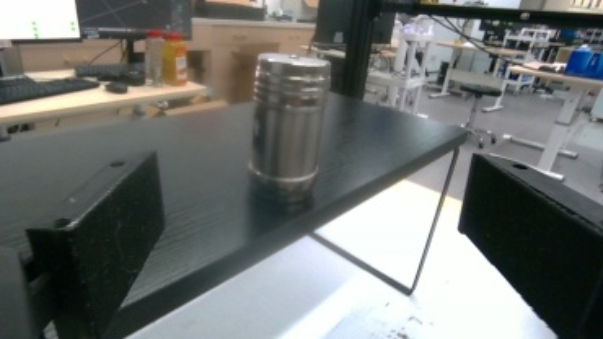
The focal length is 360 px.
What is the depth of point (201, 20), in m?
2.689
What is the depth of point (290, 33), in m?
3.322
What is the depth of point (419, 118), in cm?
40.5
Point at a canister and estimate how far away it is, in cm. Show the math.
Pixel: (289, 127)
Edges: (275, 197), (295, 56)
Apparent span = √((295 - 275)² + (197 - 56)²) = 142 px
Real span ≈ 7.8 cm
Distance = focal length · real span / apparent span = 360 · 7.8 / 142 = 19.8 cm
